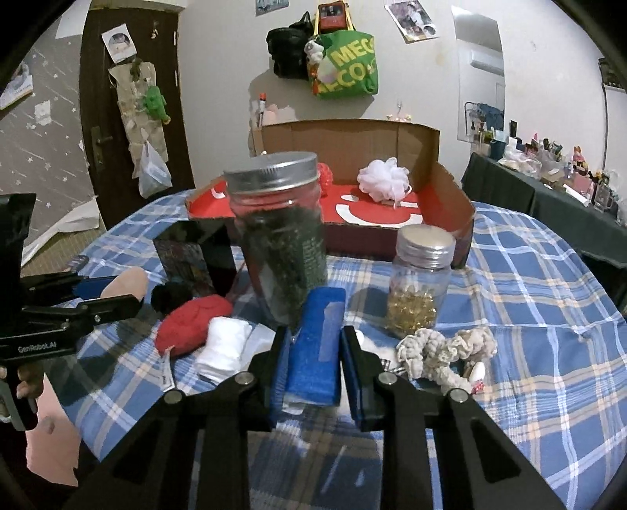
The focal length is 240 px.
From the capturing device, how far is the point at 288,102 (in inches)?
43.73

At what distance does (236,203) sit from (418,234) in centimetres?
11.4

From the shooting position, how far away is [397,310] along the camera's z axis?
167 mm

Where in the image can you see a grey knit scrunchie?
(443,351)

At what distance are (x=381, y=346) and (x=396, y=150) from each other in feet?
1.27

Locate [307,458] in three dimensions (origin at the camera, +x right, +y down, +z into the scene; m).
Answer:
(-0.004, 0.106, 0.107)

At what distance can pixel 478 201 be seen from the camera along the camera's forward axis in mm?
956

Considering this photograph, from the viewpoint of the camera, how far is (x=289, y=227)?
0.13m

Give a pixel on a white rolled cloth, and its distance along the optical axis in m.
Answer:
[224,345], 0.149 m

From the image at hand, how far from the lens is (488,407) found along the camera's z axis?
0.368 feet

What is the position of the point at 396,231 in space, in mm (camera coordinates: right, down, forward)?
(81, -40, 225)

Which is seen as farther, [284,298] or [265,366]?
[284,298]

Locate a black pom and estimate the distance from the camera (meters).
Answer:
(171, 295), 0.188 meters

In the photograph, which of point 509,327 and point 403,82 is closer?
point 509,327

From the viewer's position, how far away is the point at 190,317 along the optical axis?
0.542ft

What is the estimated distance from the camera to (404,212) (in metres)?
0.36

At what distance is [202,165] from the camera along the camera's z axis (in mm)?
1482

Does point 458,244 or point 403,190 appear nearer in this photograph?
point 458,244

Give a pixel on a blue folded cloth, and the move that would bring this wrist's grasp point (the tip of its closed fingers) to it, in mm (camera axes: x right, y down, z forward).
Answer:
[318,345], offset (1, -1, -17)

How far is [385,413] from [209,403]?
0.190 ft

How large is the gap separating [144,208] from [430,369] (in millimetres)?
701
